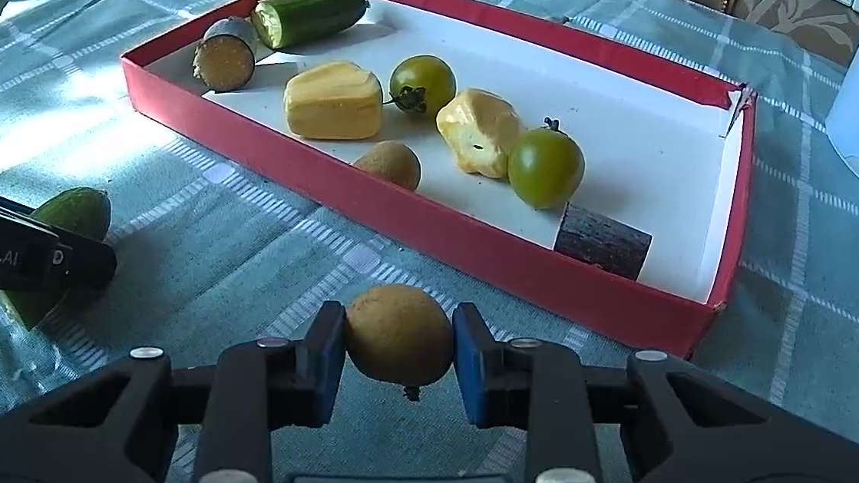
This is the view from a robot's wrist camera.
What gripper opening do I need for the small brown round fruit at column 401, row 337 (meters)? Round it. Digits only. 0.03
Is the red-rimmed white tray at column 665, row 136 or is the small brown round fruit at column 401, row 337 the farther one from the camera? red-rimmed white tray
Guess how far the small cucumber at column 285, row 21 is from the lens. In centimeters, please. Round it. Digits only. 35
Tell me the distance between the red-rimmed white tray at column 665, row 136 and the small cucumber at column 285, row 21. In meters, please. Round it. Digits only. 0.24
